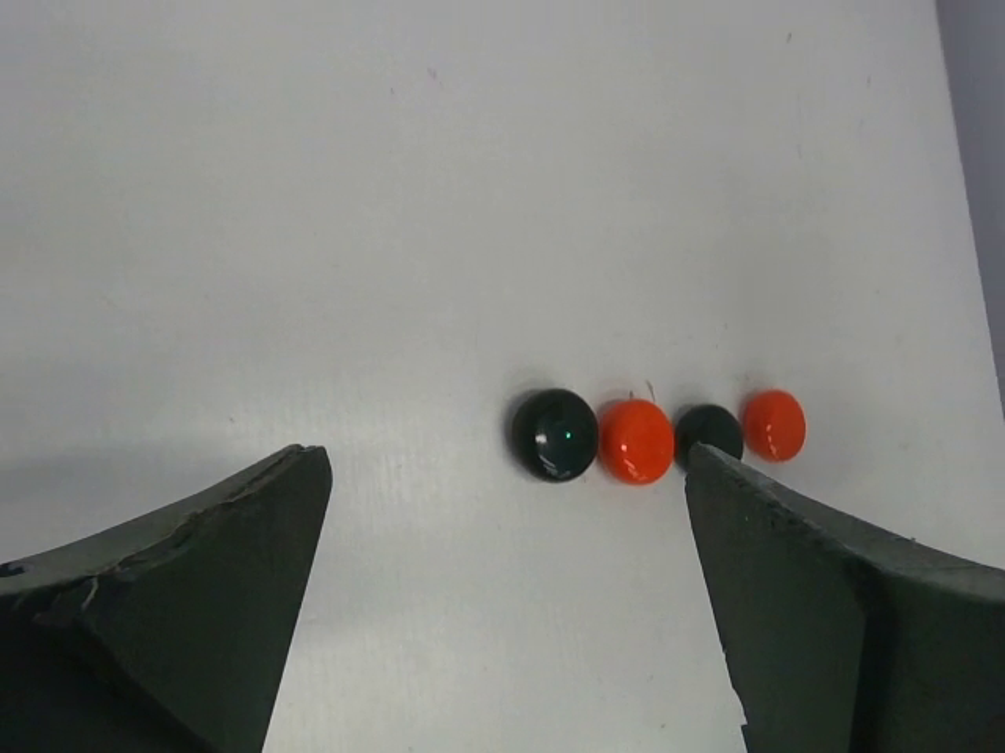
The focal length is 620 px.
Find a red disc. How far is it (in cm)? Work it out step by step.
Position in the image: (636, 432)
Edges: (637, 400), (637, 483)
Size in the image = 483 − 400 = 83 px
Real size ≈ 4.6 cm
Distance from the camera = focal length × real size ÷ size in the image = 620 × 4.6 ÷ 83 = 34.4 cm
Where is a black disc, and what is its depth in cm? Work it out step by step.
Position in the image: (553, 432)
Edges: (554, 389), (554, 480)
Size in the image = 480 − 389 = 91 px
Real size ≈ 4.6 cm
Distance from the camera = focal length × real size ÷ size in the image = 620 × 4.6 ÷ 91 = 31.3 cm
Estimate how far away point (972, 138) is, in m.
0.659
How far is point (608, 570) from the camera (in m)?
0.342
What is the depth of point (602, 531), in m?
0.343
